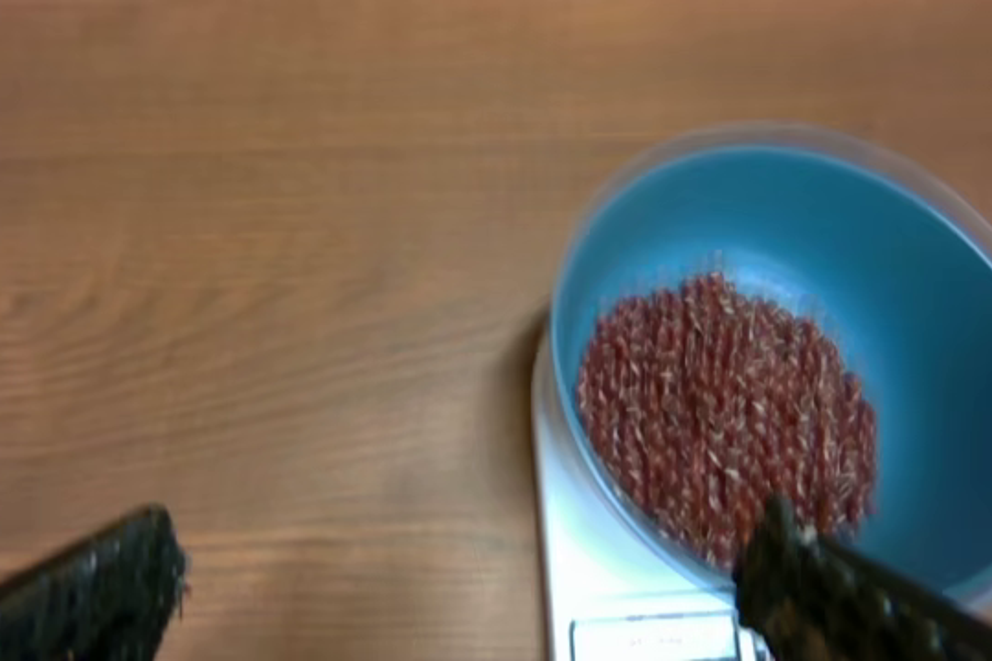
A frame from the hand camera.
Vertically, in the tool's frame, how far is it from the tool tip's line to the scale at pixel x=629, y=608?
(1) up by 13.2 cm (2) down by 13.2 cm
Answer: 2
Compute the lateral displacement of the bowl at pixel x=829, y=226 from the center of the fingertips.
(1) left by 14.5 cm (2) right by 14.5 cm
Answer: 2
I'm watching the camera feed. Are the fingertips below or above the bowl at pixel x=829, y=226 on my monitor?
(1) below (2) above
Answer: 1
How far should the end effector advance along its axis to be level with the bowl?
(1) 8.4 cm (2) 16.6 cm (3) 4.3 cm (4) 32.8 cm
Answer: 2
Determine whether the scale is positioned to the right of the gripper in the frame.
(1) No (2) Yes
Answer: 2
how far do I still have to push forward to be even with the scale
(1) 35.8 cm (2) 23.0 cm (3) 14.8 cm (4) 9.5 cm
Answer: 4
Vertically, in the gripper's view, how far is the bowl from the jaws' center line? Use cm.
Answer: up by 0.5 cm
